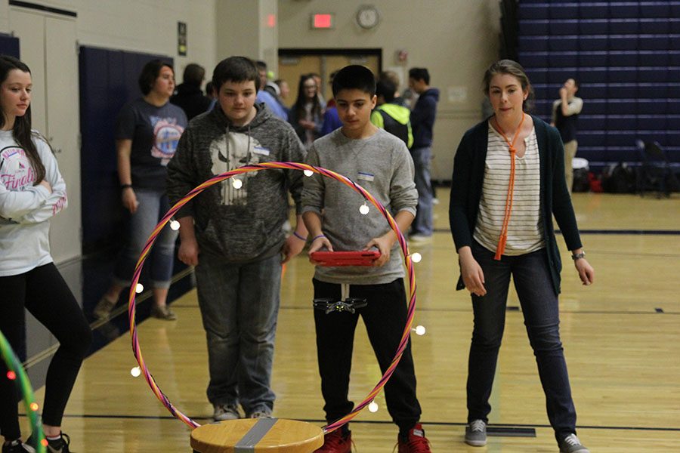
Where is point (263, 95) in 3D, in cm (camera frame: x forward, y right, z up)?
(1319, -70, 120)

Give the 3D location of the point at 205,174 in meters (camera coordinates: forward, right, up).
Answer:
(6.36, -0.59, 0.23)

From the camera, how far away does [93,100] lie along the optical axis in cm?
1437

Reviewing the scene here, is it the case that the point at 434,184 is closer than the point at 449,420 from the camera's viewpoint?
No

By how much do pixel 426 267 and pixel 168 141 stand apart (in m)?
4.09

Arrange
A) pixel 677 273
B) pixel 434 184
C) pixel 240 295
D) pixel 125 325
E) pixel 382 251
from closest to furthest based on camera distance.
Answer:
1. pixel 382 251
2. pixel 240 295
3. pixel 125 325
4. pixel 677 273
5. pixel 434 184

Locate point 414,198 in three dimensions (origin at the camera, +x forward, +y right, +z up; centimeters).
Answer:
(593, 31, 11)

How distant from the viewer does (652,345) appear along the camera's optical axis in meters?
9.23

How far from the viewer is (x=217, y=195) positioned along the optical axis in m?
6.32

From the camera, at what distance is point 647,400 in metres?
7.46

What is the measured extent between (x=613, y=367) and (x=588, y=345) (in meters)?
0.80

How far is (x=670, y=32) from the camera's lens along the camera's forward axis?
26.1m

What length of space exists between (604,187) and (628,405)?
18792 millimetres

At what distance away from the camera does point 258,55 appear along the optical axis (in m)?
20.7

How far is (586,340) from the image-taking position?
9429 mm

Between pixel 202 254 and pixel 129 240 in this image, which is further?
pixel 129 240

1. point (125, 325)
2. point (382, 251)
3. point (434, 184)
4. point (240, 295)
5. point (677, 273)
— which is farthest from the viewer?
point (434, 184)

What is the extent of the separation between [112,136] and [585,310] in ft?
20.5

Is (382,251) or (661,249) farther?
(661,249)

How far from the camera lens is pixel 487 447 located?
6.46 meters

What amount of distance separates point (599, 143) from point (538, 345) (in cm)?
2082

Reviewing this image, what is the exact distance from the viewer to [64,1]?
1364 centimetres

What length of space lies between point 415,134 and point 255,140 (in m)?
9.17
